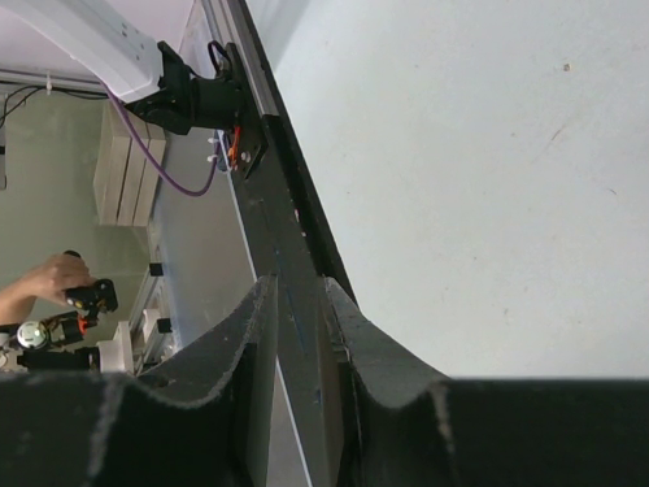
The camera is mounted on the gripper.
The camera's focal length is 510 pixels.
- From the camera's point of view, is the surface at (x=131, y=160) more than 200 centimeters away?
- Nope
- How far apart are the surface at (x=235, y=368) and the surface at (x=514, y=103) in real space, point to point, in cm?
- 28.4 centimeters
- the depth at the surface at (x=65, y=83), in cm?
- 92.8 centimeters
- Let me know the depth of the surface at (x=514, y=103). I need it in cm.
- 31.1 centimeters
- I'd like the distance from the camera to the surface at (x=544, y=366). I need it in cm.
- 29.6 centimeters
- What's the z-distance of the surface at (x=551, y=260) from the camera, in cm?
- 29.2 centimeters
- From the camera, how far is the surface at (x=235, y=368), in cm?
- 8.1 centimeters
